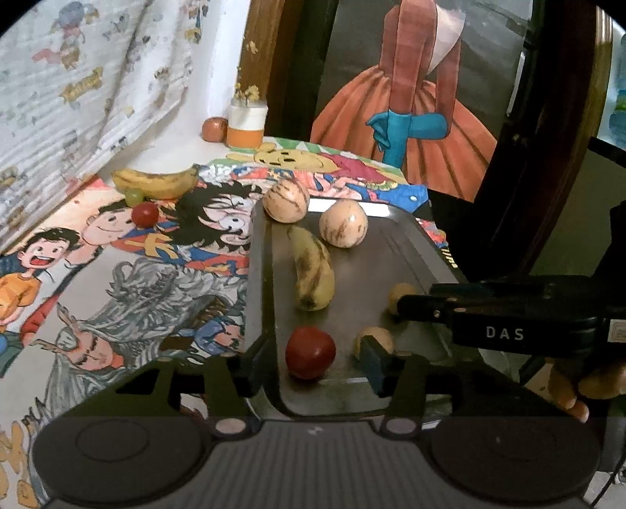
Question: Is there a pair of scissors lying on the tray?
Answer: No, there are no scissors there.

Question: What's the distance to the spot at pixel (183, 200) from the camera position in centimetres? Answer in JSON.
Answer: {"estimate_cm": 33.5}

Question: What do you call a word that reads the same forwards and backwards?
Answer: It is called a palindrome.

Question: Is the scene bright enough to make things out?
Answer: Yes, the scene is lit well enough to see the objects clearly, though the dark gripper shows little detail.

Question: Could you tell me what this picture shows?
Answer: A black gripper reaches toward a metal tray holding several fruit-like items, set on a surface covered in colourful cartoon prints.

Question: distance camera the cartoon-print cloth at (117, 274)
Answer in centimetres. Answer in JSON.
Answer: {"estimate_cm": 20.3}

